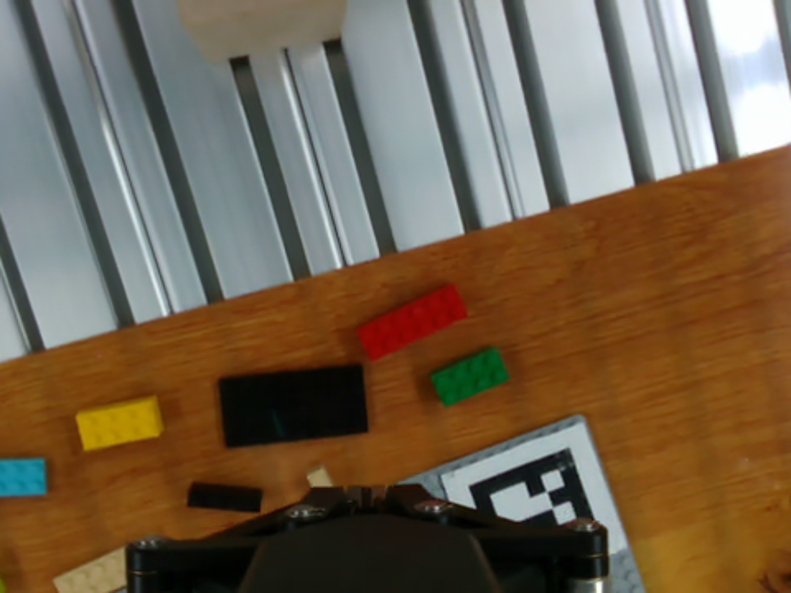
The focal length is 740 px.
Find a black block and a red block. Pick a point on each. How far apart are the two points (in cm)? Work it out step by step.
Black block: pixel (302, 404), depth ≈ 33.0 cm
Red block: pixel (434, 312), depth ≈ 32.4 cm
Offset across the image ≈ 7.1 cm
Depth offset = 33.0 - 32.4 = 0.6 cm
Distance = √(offset across the image² + depth offset²) = √(7.1² + 0.6²) = 7.1 cm
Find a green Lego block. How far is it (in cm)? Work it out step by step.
Pixel: (477, 373)
Opposite edges: (438, 390), (501, 363)
Size in the image = √((501 - 438)² + (390 - 363)²) = 69 px
Actual size ≈ 3.1 cm
Depth = focal length × actual size / size in the image = 740 × 3.1 / 69 = 33.2 cm
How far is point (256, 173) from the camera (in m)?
0.325
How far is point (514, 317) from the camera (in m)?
0.338
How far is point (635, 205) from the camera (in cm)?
33.7
